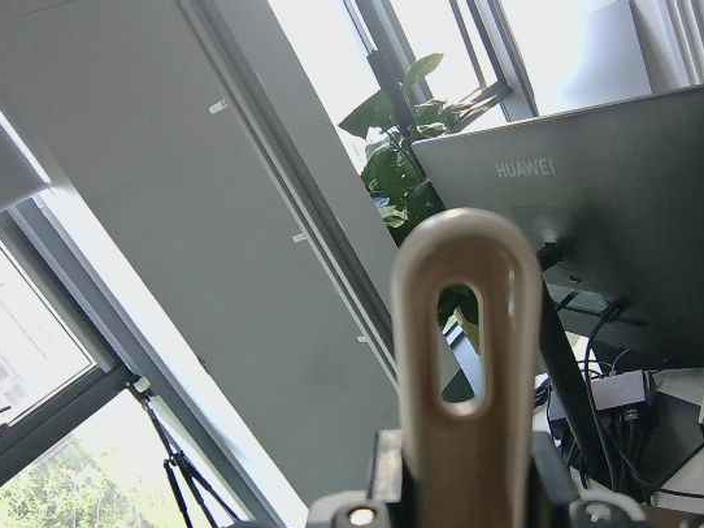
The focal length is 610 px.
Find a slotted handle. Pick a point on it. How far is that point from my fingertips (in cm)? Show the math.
Where the fingertips would meet: pixel (465, 458), depth ≈ 15.9 cm
Slotted handle: pixel (465, 449), depth ≈ 13.4 cm
Ahead = object depth − fingertip depth = 13.4 − 15.9 = -2.5 cm
Right of the fingertips ≈ -0.2 cm
Down from the fingertips ≈ -0.8 cm
Straight-line distance = √(ahead² + right² + down²) = √((-2.5)² + (-0.2)² + (-0.8)²) = 2.6 cm
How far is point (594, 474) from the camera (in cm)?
79.7
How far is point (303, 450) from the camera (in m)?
1.931
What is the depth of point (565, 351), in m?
0.740
